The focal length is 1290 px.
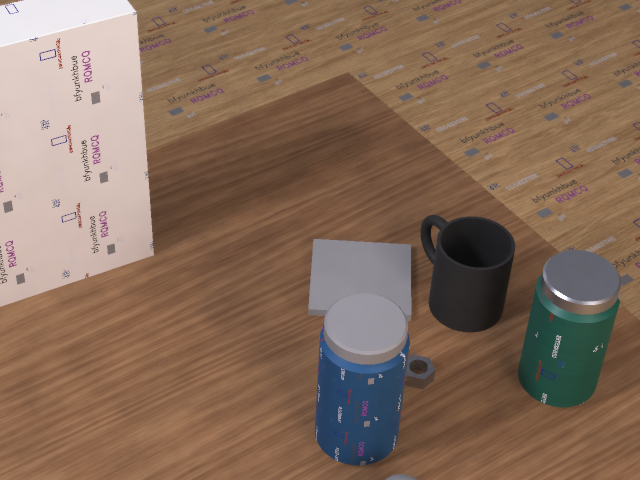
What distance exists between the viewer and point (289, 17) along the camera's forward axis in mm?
2613

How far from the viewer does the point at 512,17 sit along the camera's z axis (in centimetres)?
264.3

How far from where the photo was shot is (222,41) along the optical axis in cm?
254.2

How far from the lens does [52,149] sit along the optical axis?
1.087 metres

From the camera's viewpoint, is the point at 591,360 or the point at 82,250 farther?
the point at 82,250

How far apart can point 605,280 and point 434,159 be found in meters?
0.349

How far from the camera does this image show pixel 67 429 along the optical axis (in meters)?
1.074

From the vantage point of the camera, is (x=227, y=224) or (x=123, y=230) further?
(x=227, y=224)

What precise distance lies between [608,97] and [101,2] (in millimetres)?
1585

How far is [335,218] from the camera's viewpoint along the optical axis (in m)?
1.277

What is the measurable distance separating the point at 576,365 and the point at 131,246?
42.4 cm

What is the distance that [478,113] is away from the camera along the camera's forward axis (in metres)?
2.403

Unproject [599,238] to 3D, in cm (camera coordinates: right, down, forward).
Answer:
(46.9, -0.3, 216.4)

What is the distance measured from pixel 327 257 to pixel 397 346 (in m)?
0.267

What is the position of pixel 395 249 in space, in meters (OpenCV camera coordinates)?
(0.072, 0.009, 1.236)

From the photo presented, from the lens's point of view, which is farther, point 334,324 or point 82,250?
point 82,250

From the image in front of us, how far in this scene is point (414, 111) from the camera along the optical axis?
240.0 centimetres
